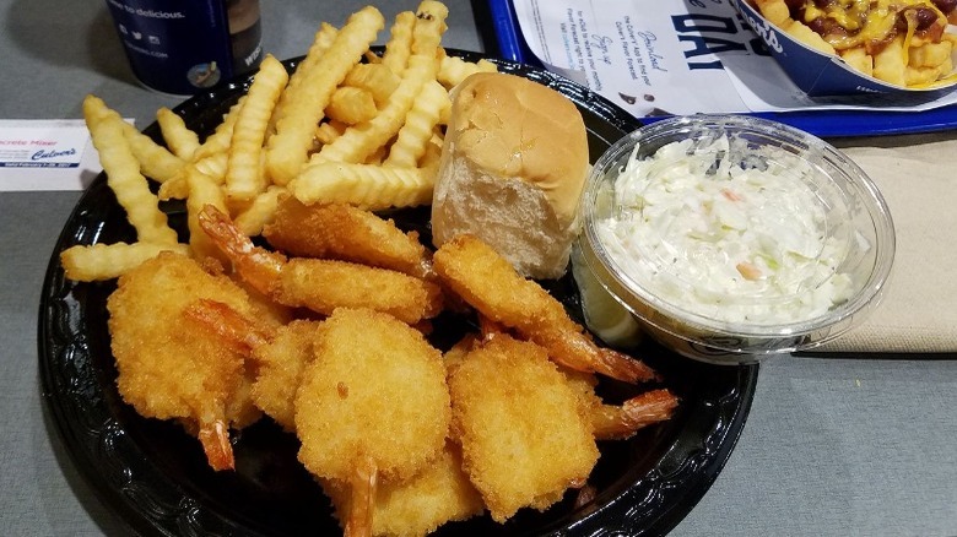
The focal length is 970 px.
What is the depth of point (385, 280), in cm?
31.6
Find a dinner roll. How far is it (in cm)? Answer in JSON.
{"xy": [513, 171], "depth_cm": 32.1}
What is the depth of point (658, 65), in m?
0.456
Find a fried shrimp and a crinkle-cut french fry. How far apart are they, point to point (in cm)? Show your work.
Fried shrimp: pixel (322, 277), depth: about 31.2 cm
Crinkle-cut french fry: pixel (318, 95), depth: about 34.1 cm
Gap across the image: about 6.4 cm
Depth gap = 34.1 - 31.2 = 2.9 cm
Total distance = sqrt(gap across the image^2 + depth gap^2) = sqrt(6.4^2 + 2.9^2) = 7.0 cm
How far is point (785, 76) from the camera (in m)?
0.457
